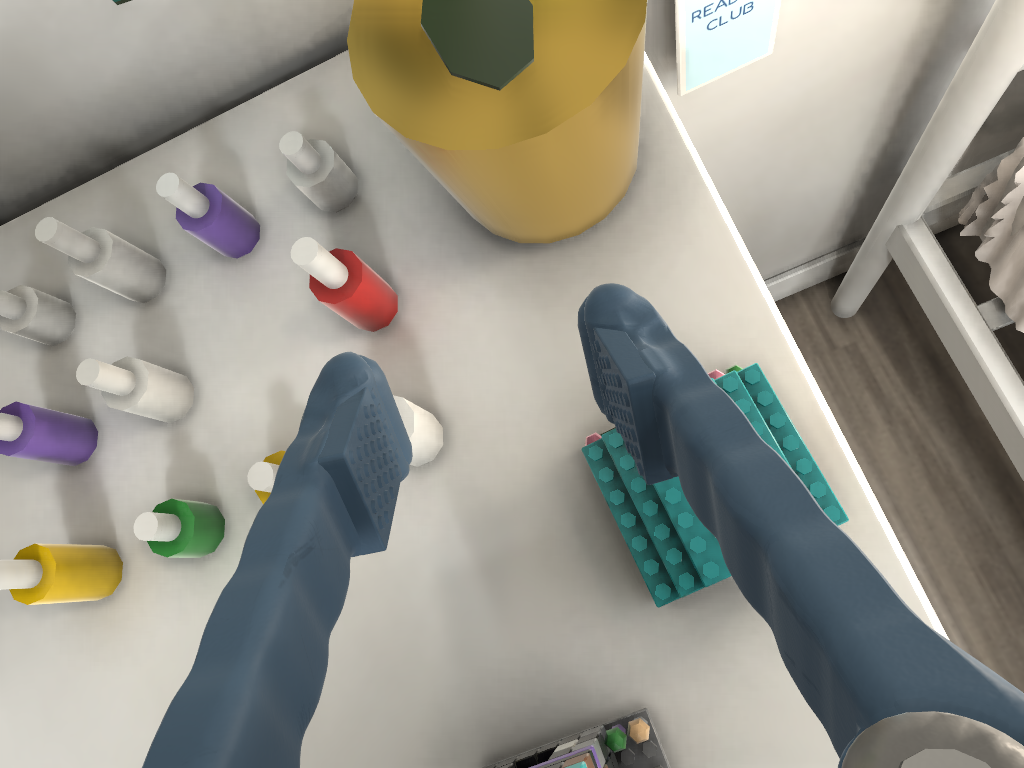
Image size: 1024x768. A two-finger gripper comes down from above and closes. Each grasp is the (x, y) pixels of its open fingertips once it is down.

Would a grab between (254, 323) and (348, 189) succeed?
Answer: No

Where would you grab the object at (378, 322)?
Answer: [[306, 322], [375, 238]]

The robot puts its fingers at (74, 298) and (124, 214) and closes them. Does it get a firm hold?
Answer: Yes

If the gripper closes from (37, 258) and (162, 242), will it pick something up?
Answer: Yes

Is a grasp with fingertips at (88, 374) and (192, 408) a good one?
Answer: Yes

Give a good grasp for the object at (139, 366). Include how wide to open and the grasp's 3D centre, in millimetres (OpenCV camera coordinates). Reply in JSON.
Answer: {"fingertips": [[121, 435], [158, 341]], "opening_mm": 47, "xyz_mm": [-176, 2, 347]}

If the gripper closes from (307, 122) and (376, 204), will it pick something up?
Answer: No

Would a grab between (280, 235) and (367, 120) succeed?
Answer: Yes

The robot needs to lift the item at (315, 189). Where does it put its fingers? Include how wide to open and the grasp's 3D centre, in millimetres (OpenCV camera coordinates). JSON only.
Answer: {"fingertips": [[289, 210], [358, 144]], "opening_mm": 47, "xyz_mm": [-93, -102, 363]}

